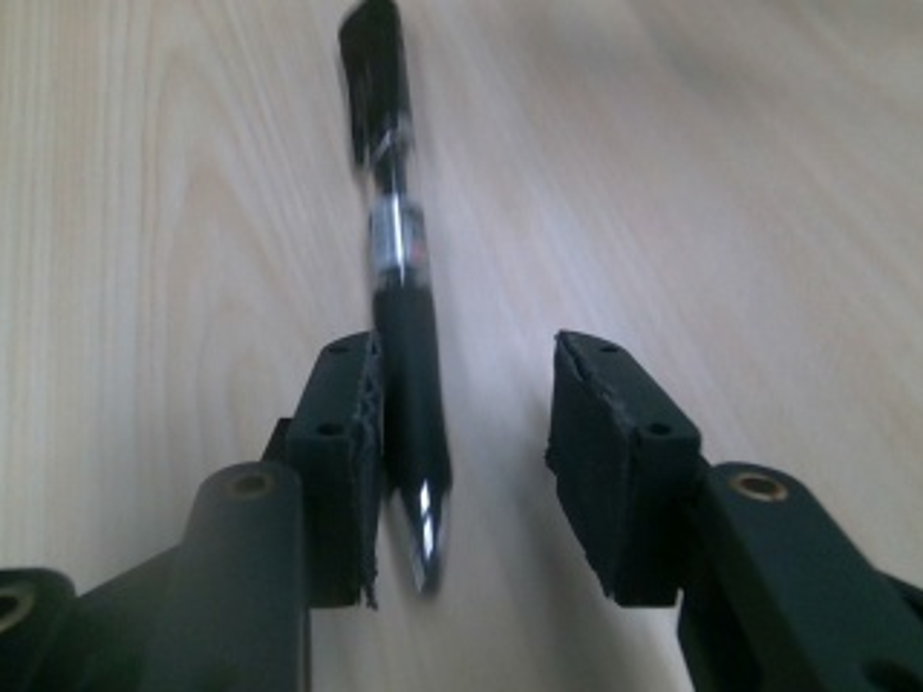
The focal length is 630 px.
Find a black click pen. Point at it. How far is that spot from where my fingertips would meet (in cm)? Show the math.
Where the fingertips would meet: pixel (463, 382), depth ≈ 11.2 cm
Black click pen: pixel (370, 33), depth ≈ 15.6 cm
Ahead = object depth - fingertip depth = 15.6 - 11.2 = 4.4 cm
Right of the fingertips ≈ -2.0 cm
Down from the fingertips ≈ -8.5 cm
Straight-line distance = √(ahead² + right² + down²) = √(4.4² + (-2.0)² + (-8.5)²) = 9.8 cm
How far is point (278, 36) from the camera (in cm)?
16.9
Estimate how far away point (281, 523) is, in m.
0.060
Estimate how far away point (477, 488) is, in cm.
11.3
